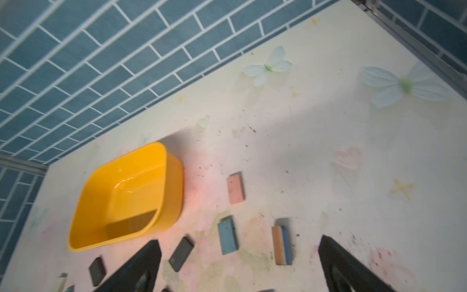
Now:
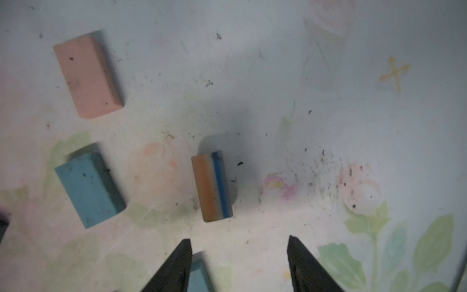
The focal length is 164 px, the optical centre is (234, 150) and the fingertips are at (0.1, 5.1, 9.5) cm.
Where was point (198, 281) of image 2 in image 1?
out of view
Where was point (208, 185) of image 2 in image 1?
[278, 242]
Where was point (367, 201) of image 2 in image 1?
[402, 284]
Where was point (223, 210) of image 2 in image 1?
[286, 259]
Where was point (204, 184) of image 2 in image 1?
[276, 242]
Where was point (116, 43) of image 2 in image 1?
[245, 175]
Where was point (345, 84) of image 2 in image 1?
[363, 194]
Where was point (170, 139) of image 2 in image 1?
[262, 217]
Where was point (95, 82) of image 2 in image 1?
[237, 190]
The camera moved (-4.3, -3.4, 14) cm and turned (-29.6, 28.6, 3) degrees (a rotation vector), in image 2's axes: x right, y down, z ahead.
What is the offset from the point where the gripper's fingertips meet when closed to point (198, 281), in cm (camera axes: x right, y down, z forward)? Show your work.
Match in image 1: out of view, so can't triangulate
Estimated depth ≈ 12.1 cm
Right of the camera ≈ -2.7 cm
Down from the camera ≈ 9.0 cm
From the fingertips = (right, down, depth) − fingertips = (-2.7, 9.0, 12.1) − (0.1, 5.1, 9.5) = (-2.8, 3.9, 2.6) cm
Between the fingers? no
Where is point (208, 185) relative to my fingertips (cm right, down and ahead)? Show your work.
Match in image 1: (278, 242)
Lens distortion: small, but non-square pixels can throw off triangulation
Estimated depth ≈ 11.3 cm
Right of the camera ≈ -1.8 cm
Down from the camera ≈ 2.2 cm
From the fingertips = (right, down, depth) − fingertips = (-1.8, 2.2, 11.3) − (0.1, 5.1, 9.5) = (-1.9, -2.9, 1.8) cm
Between the fingers? no
